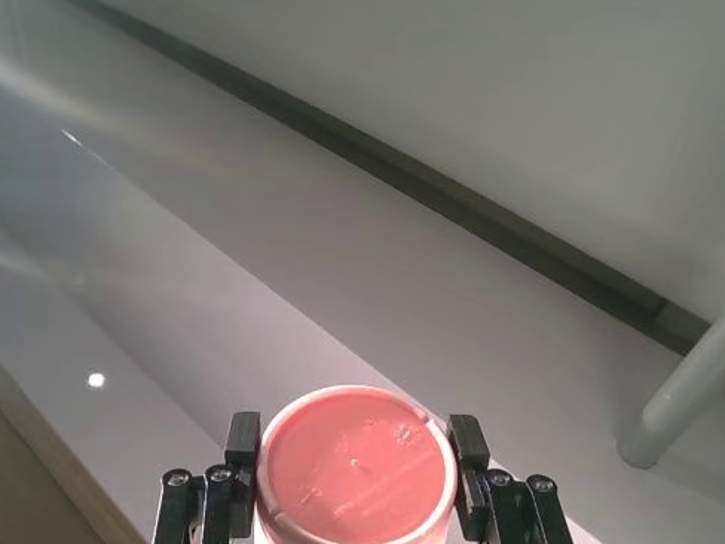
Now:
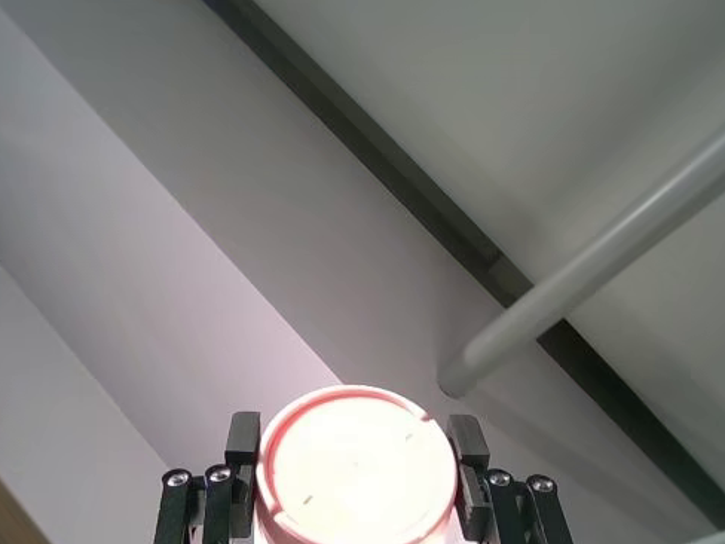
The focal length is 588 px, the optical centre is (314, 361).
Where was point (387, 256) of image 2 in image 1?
[534, 330]
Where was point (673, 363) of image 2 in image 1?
out of view
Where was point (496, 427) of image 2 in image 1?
[708, 495]
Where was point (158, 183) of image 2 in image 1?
[296, 309]
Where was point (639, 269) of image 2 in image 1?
out of view
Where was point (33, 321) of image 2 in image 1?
[213, 454]
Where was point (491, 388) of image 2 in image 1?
[689, 451]
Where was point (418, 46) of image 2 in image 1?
[520, 122]
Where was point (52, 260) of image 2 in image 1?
[221, 396]
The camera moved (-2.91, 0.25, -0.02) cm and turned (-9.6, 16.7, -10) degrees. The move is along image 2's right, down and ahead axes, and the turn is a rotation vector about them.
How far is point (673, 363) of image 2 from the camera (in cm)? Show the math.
In image 1: out of view, so can't triangulate
Depth by eye: about 80.6 cm
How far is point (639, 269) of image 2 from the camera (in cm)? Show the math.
In image 1: out of view, so can't triangulate
Depth by eye: about 77.6 cm
